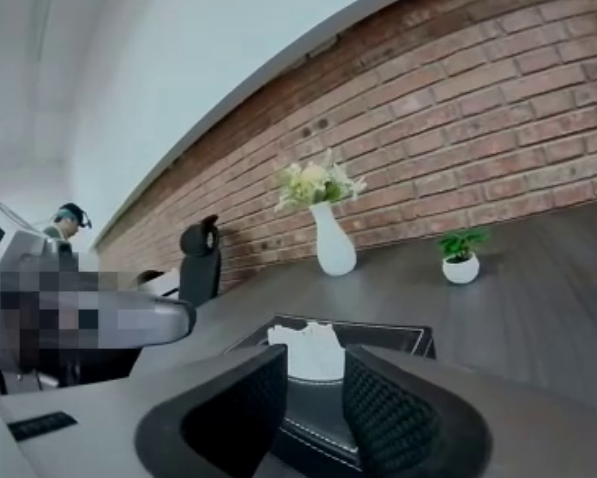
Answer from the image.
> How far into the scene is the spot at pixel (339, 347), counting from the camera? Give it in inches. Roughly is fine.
8in.
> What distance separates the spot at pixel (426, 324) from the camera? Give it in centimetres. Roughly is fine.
33cm.
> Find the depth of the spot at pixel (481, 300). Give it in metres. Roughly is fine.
0.31m.
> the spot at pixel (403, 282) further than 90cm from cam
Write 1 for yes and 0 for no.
0
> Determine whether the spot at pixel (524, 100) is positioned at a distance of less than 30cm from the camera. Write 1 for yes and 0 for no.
0
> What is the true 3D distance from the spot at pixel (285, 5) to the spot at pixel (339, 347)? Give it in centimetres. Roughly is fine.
85cm.
